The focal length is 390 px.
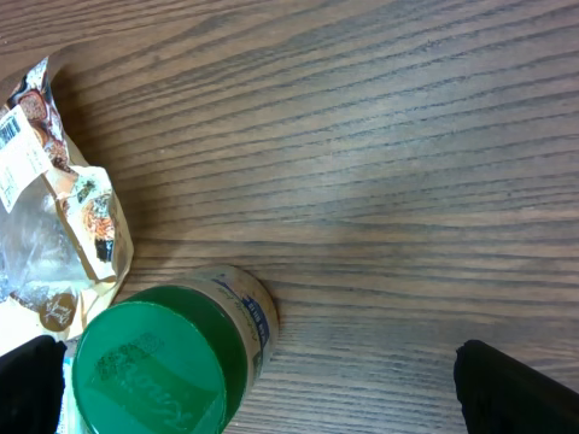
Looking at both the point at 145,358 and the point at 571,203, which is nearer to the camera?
the point at 145,358

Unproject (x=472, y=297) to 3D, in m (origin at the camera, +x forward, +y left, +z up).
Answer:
(0.198, -0.090, -0.040)

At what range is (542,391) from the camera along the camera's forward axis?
7.2 cm

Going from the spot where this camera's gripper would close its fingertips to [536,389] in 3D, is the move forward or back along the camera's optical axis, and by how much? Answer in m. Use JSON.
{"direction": "back", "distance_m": 0.022}

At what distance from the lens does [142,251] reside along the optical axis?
9.20 inches

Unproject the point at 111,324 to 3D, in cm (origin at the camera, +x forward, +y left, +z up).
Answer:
(14.5, 6.8, -4.1)

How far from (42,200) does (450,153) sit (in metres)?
0.209

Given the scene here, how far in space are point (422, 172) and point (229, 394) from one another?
13.7cm

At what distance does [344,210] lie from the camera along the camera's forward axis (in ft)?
0.685

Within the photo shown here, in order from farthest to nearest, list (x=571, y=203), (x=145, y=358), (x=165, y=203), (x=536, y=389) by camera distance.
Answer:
1. (x=165, y=203)
2. (x=571, y=203)
3. (x=145, y=358)
4. (x=536, y=389)

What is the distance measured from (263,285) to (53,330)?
13.2 centimetres

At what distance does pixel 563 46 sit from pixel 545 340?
138 millimetres

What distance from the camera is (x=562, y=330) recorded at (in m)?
0.191

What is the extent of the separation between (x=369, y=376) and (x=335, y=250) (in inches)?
2.74

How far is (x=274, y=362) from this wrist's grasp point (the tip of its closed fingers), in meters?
0.135

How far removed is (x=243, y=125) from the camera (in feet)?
0.714

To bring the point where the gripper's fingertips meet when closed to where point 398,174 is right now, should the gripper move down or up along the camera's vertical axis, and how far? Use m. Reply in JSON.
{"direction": "up", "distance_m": 0.056}

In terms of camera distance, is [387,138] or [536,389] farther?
[387,138]

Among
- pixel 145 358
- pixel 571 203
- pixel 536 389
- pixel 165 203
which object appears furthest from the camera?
pixel 165 203

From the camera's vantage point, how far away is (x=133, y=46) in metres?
0.229

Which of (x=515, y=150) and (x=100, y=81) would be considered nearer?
(x=515, y=150)

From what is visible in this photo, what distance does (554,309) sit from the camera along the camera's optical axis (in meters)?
0.191

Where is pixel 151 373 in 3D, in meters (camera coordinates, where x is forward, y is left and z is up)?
(0.143, 0.052, -0.058)

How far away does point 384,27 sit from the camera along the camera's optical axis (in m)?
0.201

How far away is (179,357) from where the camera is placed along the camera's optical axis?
0.141 m

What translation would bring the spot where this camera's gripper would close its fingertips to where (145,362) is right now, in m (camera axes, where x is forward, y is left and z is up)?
(0.048, 0.049, -0.020)

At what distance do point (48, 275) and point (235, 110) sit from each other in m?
0.140
